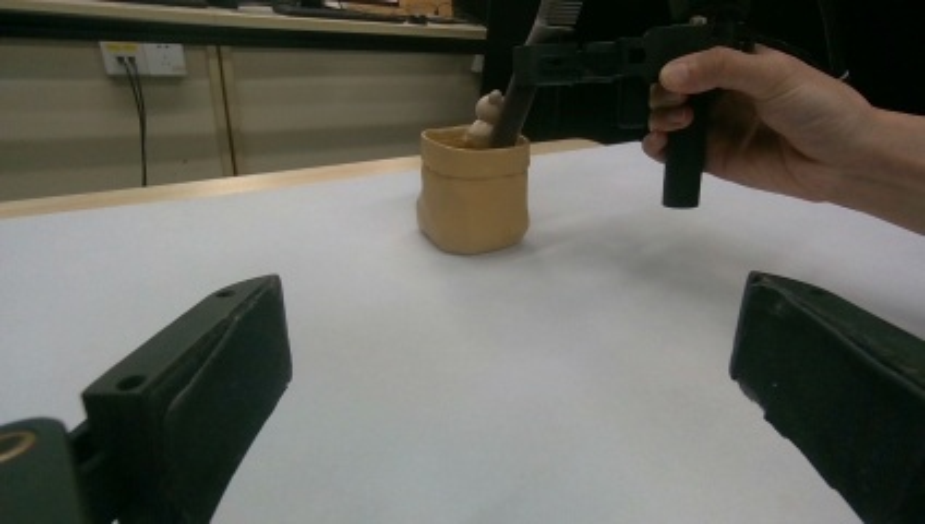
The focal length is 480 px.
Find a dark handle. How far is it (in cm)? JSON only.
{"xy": [686, 158], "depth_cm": 30.4}
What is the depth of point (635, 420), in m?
0.218
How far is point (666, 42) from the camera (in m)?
0.259
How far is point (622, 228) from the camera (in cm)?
41.1
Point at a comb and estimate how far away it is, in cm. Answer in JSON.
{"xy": [518, 92], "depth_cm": 31.1}
